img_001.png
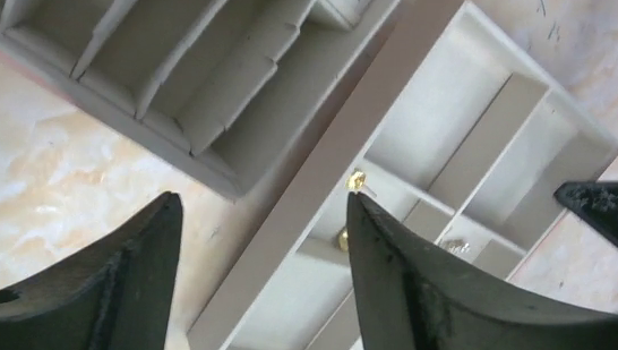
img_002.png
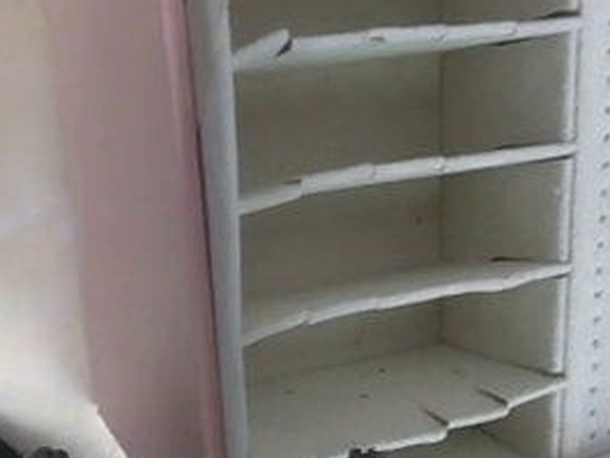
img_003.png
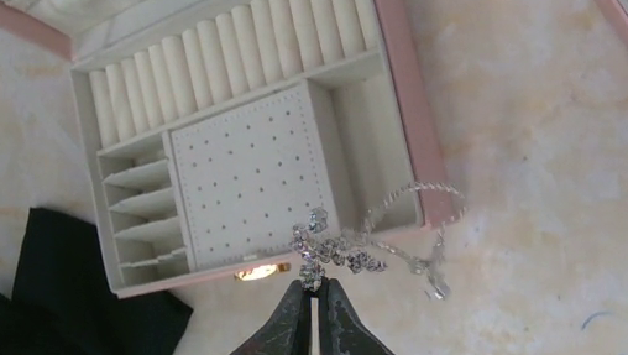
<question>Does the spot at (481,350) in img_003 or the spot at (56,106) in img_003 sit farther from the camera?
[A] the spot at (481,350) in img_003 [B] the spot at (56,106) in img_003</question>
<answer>[B] the spot at (56,106) in img_003</answer>
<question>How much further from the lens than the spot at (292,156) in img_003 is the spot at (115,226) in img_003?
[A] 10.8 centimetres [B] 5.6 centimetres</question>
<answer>[B] 5.6 centimetres</answer>
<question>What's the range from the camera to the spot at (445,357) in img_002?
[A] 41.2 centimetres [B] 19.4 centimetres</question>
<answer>[B] 19.4 centimetres</answer>
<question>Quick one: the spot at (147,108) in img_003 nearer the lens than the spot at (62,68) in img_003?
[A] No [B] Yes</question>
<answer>[B] Yes</answer>
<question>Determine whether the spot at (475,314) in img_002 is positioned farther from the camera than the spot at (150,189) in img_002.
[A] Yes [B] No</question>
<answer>[A] Yes</answer>
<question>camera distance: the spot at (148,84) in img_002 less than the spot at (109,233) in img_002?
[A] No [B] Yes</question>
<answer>[B] Yes</answer>
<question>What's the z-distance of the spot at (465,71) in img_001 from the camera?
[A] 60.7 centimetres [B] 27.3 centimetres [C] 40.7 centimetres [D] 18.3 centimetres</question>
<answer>[B] 27.3 centimetres</answer>
